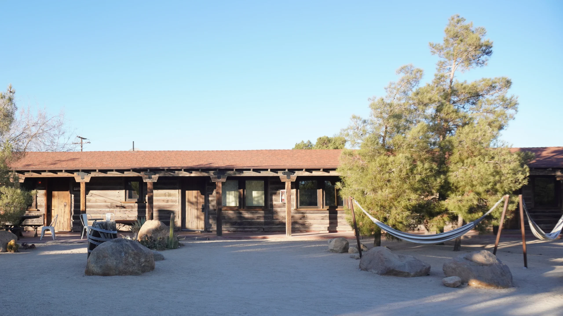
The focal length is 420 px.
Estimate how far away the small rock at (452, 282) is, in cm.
707.8
